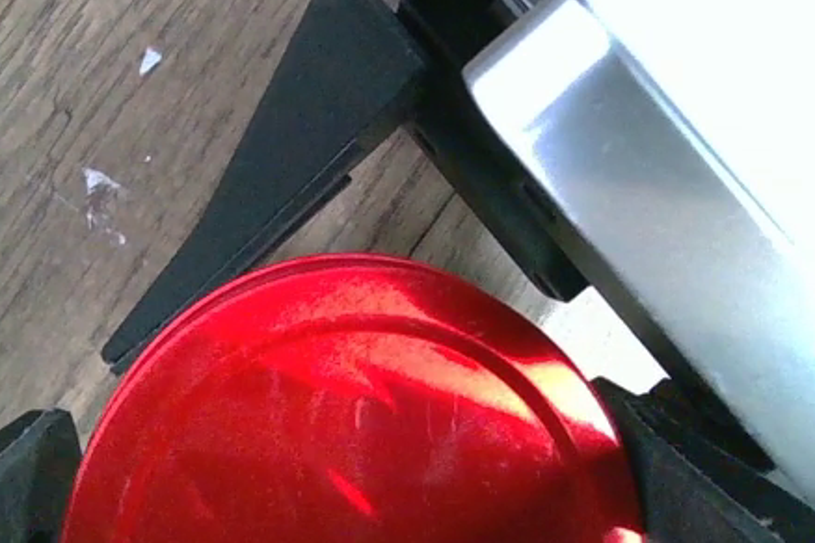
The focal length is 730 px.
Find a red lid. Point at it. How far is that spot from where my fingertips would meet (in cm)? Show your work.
Where the fingertips would meet: at (337, 450), depth ~ 9.5 cm
Red lid: at (348, 439), depth ~ 7.9 cm
Forward = object depth - fingertip depth = 7.9 - 9.5 = -1.6 cm
Right of the fingertips ~ 0.1 cm
Down from the fingertips ~ -0.7 cm
Total distance = sqrt(forward**2 + right**2 + down**2) = sqrt((-1.6)**2 + 0.1**2 + (-0.7)**2) = 1.7 cm
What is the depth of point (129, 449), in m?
0.077
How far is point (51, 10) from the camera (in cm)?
20.7
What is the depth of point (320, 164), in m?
0.109
